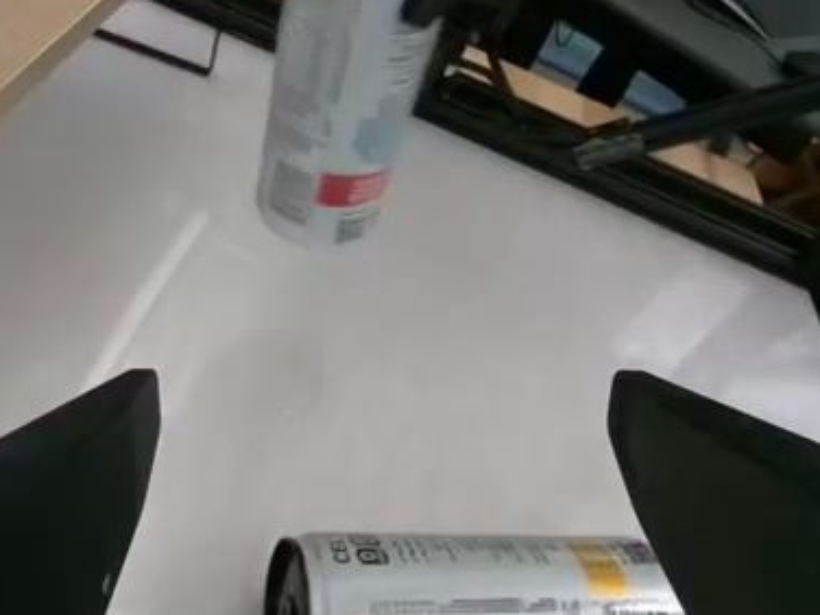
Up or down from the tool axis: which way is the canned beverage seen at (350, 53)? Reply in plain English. In the gripper frame, the vertical direction toward the canned beverage seen at (350, 53) is up.
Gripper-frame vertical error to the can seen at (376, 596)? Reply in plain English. The gripper's vertical error to the can seen at (376, 596), expressed in its own frame, is 4.8 in down.
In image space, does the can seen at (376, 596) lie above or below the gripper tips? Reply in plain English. The can seen at (376, 596) appears below the gripper tips in the image.
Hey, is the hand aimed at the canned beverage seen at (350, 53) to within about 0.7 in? No.
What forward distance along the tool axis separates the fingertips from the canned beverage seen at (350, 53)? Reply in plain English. Along where the gripper points, the separation between its tips and the canned beverage seen at (350, 53) is 6.3 in.
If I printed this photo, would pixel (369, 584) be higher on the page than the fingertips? No.
